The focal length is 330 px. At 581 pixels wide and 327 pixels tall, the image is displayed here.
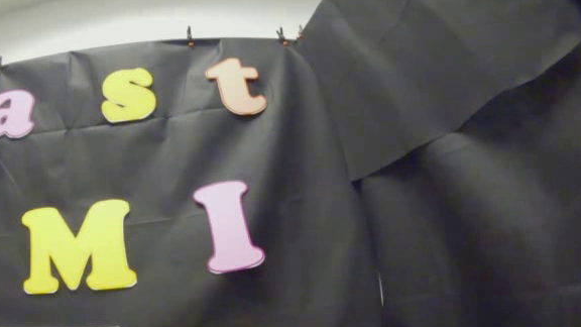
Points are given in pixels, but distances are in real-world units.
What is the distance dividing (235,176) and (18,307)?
812mm

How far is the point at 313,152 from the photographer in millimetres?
1084

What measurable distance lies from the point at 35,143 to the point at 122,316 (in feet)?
2.318

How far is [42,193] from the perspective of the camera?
76.4 centimetres

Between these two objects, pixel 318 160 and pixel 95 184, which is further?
pixel 318 160

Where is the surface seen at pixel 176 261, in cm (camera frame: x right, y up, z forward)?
(-31.5, -31.6, 82.8)

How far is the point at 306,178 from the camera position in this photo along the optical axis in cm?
105.0

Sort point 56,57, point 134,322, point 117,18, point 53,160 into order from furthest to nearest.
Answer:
point 117,18 → point 56,57 → point 53,160 → point 134,322

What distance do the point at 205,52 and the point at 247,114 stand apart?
0.365 meters

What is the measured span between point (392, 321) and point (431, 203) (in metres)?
0.404

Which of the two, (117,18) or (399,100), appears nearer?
(399,100)

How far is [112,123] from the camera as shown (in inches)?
37.41

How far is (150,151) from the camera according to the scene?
956 millimetres

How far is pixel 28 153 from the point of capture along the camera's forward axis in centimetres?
78.7

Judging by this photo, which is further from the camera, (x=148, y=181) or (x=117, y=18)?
(x=117, y=18)

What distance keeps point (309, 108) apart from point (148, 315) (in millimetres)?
930

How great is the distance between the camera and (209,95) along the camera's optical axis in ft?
3.615

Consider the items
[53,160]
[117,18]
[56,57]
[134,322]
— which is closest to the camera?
[134,322]

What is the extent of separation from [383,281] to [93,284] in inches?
34.11

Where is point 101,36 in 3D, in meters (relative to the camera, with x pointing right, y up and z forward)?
(-1.000, 0.911, 1.544)

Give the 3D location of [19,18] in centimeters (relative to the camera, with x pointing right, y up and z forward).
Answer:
(-168.6, 132.3, 147.9)

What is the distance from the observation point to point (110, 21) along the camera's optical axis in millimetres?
1621

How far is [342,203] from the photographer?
101.4 centimetres
